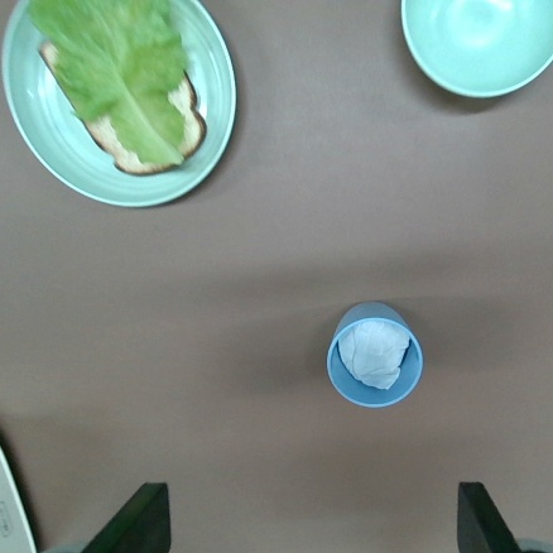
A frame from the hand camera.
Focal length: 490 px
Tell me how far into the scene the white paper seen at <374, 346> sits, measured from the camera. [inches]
17.1 in
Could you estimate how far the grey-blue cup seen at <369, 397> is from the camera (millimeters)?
428 mm
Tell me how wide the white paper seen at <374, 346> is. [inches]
2.3 in
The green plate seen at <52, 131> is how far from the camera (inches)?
17.3 in
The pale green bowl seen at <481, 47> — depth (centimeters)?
42.0 cm
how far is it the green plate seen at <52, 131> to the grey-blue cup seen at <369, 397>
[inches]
14.6 in
